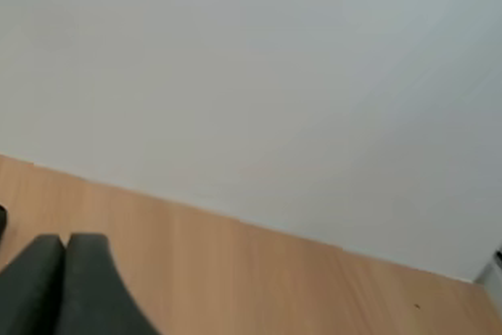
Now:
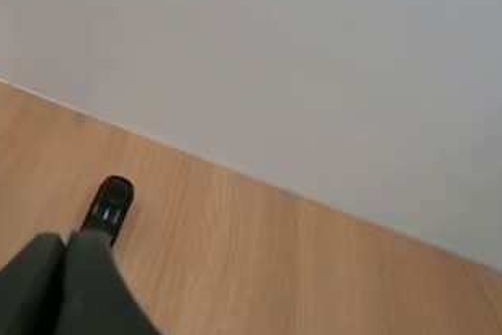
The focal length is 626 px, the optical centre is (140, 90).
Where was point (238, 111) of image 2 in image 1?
[107, 128]
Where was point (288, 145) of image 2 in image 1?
[157, 156]
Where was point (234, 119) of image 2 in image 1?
[103, 136]
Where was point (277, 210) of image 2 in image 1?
[151, 219]
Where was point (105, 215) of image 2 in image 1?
out of view
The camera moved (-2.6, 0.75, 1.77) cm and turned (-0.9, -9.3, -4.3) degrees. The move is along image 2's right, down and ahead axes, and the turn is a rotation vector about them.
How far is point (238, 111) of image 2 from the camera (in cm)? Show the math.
Match in image 1: (107, 128)
Lens distortion: small
Corrected for the turn = (107, 128) rotated by (0.9, 9.3, 4.3) degrees = (206, 120)
Parallax in x = 206 − 238 = -32 px
Pixels from centre = 206 − 140 = 66 px
Depth = (focal length × move right − pixels from centre × move ahead) / parallax = (626 × (-2.6) − 66 × 1.77) / (-32) = (-1627.6 − 116.82) / (-32) = -1744.42 / (-32) = 54.5 cm
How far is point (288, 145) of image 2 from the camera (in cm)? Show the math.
Match in image 1: (157, 156)
Lens distortion: small
Corrected for the turn = (157, 156) rotated by (0.9, 9.3, 4.3) degrees = (255, 152)
Parallax in x = 255 − 288 = -33 px
Pixels from centre = 255 − 140 = 115 px
Depth = (focal length × move right − pixels from centre × move ahead) / parallax = (626 × (-2.6) − 115 × 1.77) / (-33) = (-1627.6 − 203.55) / (-33) = -1831.15 / (-33) = 55.5 cm
